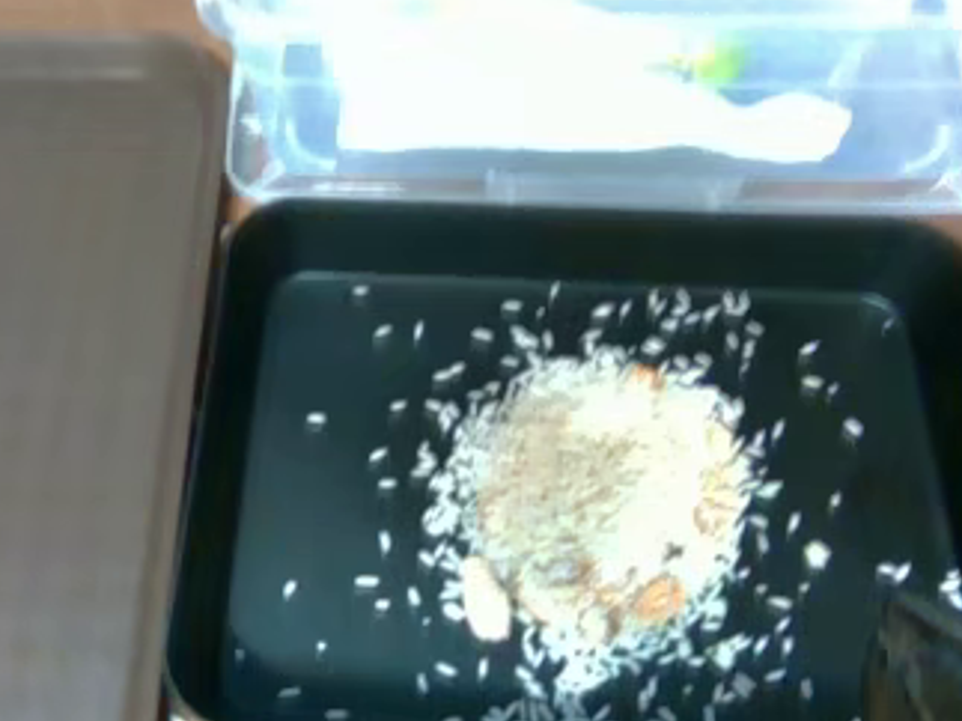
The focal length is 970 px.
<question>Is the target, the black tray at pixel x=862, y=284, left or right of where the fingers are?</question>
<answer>right</answer>
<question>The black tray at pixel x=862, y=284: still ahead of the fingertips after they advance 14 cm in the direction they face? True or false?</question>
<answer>true</answer>
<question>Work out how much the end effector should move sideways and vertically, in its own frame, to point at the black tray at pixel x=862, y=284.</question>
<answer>right: 18.8 cm, down: 7.0 cm</answer>
